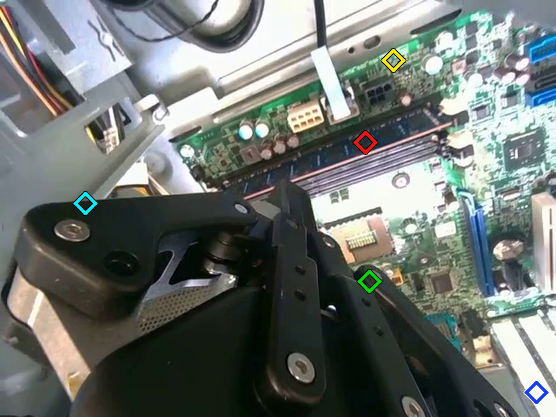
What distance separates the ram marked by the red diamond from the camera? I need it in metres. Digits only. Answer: 0.184
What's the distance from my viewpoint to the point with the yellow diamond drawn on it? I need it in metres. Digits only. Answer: 0.180
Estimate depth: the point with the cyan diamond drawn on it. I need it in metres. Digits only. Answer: 0.079
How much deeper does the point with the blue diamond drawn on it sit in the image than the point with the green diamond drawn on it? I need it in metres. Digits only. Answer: 0.129
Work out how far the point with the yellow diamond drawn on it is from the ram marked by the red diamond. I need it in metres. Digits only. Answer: 0.045
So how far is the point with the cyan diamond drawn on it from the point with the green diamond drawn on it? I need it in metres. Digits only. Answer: 0.086
